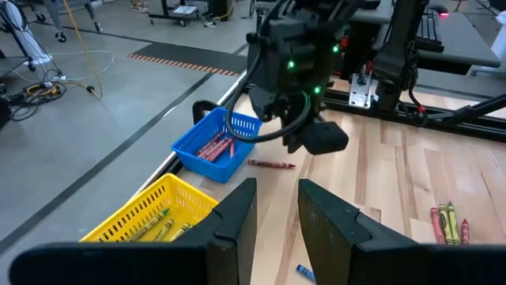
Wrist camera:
Horizontally, the red crayon at pixel (x=254, y=162) is offset from the gripper to the left.
Horizontally, the blue bin at pixel (x=218, y=170) is offset from the gripper to the left.
Horizontally, the blue crayon at pixel (x=303, y=270) is offset from the gripper to the right.
Horizontally, the yellow bin at pixel (x=171, y=193) is offset from the gripper to the left.
Projected onto the approach axis, the distance from the fingertips to the blue crayon at pixel (x=303, y=270) comes to 167 millimeters.
